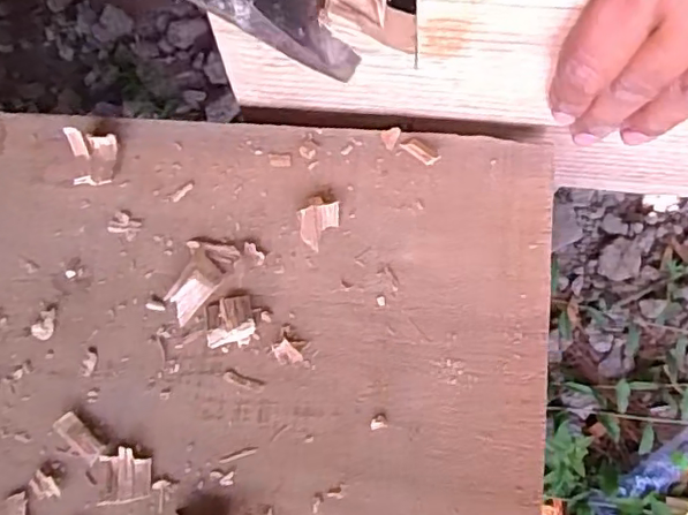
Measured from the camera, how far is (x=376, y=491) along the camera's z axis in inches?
9.58

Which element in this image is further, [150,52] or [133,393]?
[150,52]

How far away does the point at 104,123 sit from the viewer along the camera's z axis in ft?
1.025

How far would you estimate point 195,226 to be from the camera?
290 millimetres

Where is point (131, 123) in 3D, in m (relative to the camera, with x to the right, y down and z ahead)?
(-0.097, -0.061, 0.312)

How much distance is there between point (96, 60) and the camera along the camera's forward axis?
62.50 inches

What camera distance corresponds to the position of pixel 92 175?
0.300 m

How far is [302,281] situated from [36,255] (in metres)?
0.115

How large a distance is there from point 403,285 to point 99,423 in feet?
0.426

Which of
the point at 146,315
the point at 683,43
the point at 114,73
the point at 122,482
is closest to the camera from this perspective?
the point at 683,43

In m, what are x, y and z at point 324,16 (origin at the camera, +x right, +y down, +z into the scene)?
(-0.007, -0.093, 0.259)

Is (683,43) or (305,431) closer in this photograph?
(683,43)

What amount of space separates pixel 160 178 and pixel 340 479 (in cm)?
15.2

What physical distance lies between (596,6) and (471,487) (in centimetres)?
17.1

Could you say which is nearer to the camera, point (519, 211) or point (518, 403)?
point (518, 403)

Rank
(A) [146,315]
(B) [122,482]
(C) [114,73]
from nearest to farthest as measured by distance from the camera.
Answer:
(B) [122,482], (A) [146,315], (C) [114,73]

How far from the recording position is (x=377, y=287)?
0.274 metres

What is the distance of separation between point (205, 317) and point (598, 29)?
0.591 ft

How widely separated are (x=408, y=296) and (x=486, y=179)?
63 millimetres

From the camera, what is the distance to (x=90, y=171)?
0.300 m

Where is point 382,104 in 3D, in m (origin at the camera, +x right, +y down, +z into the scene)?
(0.017, -0.070, 0.306)

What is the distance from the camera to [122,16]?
1.546 meters

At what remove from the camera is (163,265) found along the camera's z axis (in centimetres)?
28.5
